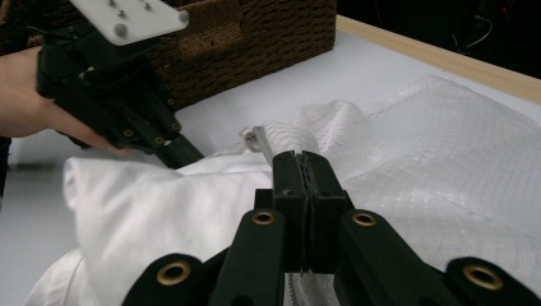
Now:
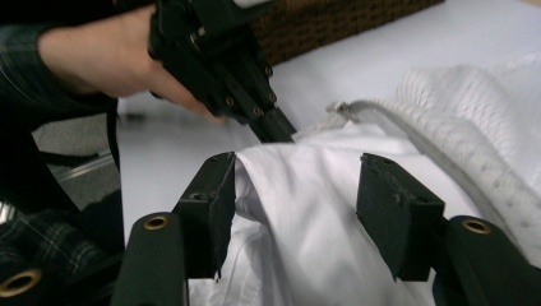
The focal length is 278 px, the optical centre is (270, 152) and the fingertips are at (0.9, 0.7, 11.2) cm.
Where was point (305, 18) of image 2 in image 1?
[204, 65]
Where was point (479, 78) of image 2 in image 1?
[346, 111]
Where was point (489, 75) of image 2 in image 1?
[356, 108]
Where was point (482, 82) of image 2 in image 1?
[347, 114]
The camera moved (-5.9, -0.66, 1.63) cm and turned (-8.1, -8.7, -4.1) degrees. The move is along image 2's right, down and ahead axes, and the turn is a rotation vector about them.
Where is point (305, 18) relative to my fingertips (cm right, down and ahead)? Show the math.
Same point in image 1: (204, 65)
Lens distortion: small
Corrected for the turn = (204, 65) rotated by (8.1, 8.7, 4.1) degrees = (253, 19)
Shift in x = 253 - 305 = -52 px
Pixels from centre = 253 - 270 = -17 px
Depth = (focal length × move right - pixels from centre × move ahead) / shift = (278 × (-5.9) - (-17) × 1.63) / (-52) = (-1640.2 - (-27.71)) / (-52) = -1612.49 / (-52) = 31.0 cm
Right of the camera ≈ 4.0 cm
Down from the camera ≈ -15.1 cm
Offset = (right, down, depth) - fingertips = (4.0, -15.1, 31.0) - (0.9, 0.7, 11.2) = (3.1, -15.8, 19.8) cm
Is that point where the fingertips would close? no
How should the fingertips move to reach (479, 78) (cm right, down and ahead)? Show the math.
Same point in image 1: (346, 111)
Lens distortion: small
Corrected for the turn = (346, 111) rotated by (8.1, 8.7, 4.1) degrees = (402, 74)
Shift in x = 402 - 479 = -77 px
Pixels from centre = 402 - 270 = 132 px
Depth = (focal length × move right - pixels from centre × move ahead) / shift = (278 × (-5.9) - 132 × 1.63) / (-77) = (-1640.2 - 215.16) / (-77) = -1855.36 / (-77) = 24.1 cm
Right of the camera ≈ 18.3 cm
Down from the camera ≈ -6.6 cm
Offset = (right, down, depth) - fingertips = (18.3, -6.6, 24.1) - (0.9, 0.7, 11.2) = (17.4, -7.3, 12.9) cm
Is that point where the fingertips would close? no
